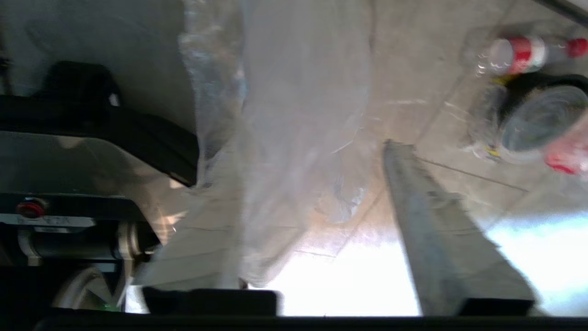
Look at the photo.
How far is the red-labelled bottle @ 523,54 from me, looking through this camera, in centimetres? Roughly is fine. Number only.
52
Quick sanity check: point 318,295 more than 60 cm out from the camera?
Yep.
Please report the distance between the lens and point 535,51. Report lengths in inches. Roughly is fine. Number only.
21
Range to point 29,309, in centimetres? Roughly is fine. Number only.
29
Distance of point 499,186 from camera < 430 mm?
Nope.
